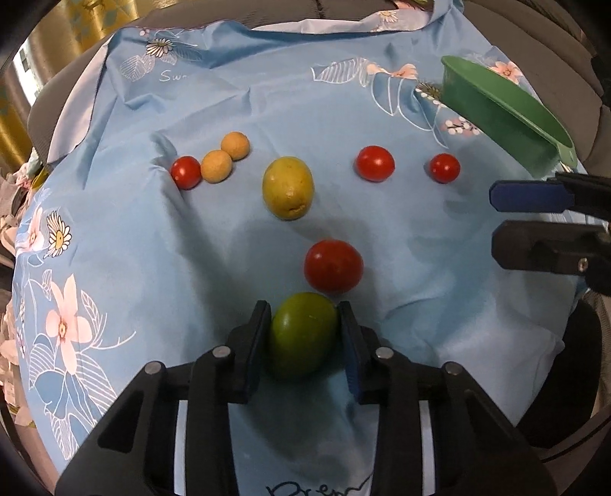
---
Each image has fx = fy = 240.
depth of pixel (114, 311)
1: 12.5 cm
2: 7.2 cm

1: 12.5 cm

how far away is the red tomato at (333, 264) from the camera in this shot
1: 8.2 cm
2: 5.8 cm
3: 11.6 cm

3: 11.6 cm

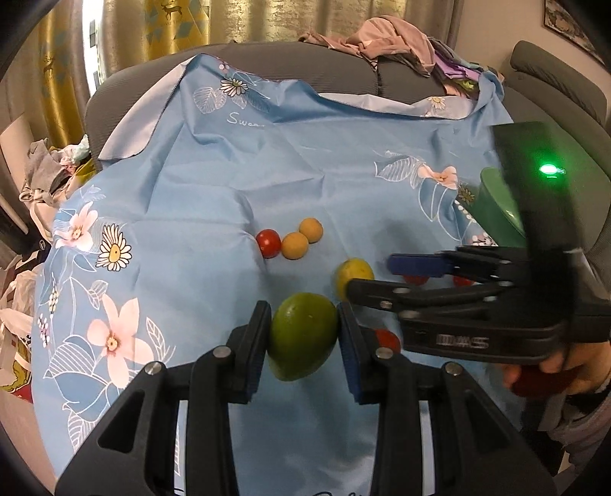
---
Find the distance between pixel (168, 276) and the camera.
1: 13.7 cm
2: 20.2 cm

2: 20.2 cm

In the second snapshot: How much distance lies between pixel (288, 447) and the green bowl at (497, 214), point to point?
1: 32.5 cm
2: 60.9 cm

1: 32.5 cm

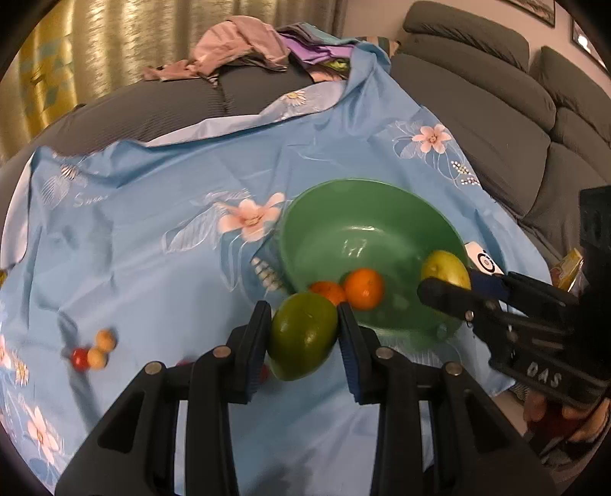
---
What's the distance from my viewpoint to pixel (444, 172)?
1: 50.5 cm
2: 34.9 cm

1: 50.5 cm

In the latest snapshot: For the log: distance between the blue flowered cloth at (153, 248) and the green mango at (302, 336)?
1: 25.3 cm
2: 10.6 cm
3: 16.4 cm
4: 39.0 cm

1: 25.3 cm

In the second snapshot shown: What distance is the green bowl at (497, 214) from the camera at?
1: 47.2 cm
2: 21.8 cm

2: 21.8 cm

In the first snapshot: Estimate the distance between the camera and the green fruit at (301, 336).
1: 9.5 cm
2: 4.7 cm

1: 9.5 cm

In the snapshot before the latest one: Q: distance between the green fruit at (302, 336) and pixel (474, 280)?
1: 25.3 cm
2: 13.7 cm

2: 13.7 cm

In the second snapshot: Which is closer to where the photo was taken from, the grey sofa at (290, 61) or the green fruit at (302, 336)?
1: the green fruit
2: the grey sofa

1: the green fruit

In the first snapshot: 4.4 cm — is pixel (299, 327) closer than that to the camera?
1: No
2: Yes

1: No

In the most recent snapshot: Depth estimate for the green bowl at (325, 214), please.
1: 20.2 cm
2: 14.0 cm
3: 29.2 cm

3: 29.2 cm

